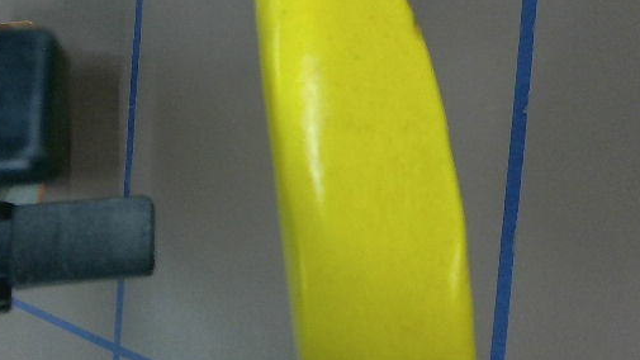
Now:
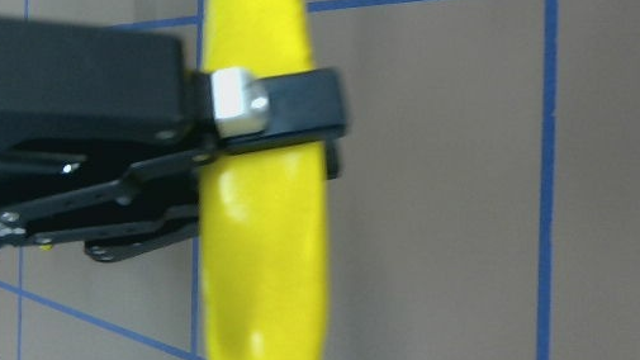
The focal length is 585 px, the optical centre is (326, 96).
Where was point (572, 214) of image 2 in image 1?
[536, 221]
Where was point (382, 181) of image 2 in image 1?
hidden
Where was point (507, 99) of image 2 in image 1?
[475, 90]
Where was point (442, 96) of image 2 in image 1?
hidden
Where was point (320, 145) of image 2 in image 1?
moved
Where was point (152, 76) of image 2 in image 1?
moved
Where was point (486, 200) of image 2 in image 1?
hidden
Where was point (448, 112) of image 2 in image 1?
hidden
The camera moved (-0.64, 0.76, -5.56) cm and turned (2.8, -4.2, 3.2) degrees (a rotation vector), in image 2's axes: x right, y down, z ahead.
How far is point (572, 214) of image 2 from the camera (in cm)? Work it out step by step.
Match in image 1: (536, 221)
Lens distortion: small
Without the rotation = (536, 221) rotated by (-2.8, 4.2, -3.2) degrees = (596, 242)
Disparity in y = 242 − 214 = 28 px
Pixels from centre = 242 − 96 = 146 px
Depth = (focal length × move down − pixels from centre × move ahead) ÷ disparity = (585 × 0.76 − 146 × (-5.56)) ÷ 28 = (444.6 − (-811.76)) ÷ 28 = 1256.36 ÷ 28 = 44.9 cm
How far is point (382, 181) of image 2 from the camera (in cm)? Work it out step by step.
Match in image 1: hidden, so can't triangulate
Depth by eye ≈ 54.4 cm
